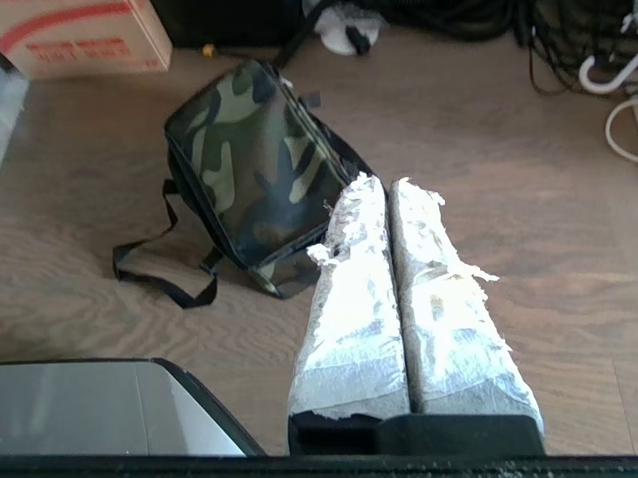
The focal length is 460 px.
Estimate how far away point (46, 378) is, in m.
0.459
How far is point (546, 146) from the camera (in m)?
0.818
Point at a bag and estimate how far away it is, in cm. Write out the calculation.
Position in the image: (262, 165)
Edge pixels: (186, 308), (295, 96)
Span in the image = √((295 − 186)² + (308 − 96)²) = 238 px
Actual span ≈ 36.5 cm
Distance = focal length × actual span / span in the image = 460 × 36.5 / 238 = 70.5 cm
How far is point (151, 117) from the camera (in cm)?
91.2
